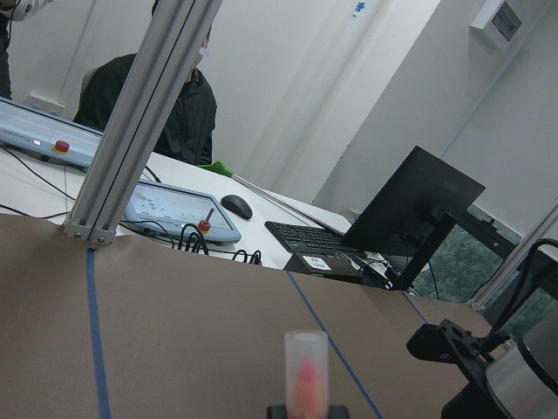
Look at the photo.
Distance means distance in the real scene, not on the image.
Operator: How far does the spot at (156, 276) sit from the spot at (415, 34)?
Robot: about 2.13m
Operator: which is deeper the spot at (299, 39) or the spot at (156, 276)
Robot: the spot at (299, 39)
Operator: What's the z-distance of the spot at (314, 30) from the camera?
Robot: about 2.64m
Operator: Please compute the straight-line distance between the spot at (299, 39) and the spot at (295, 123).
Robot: about 0.53m
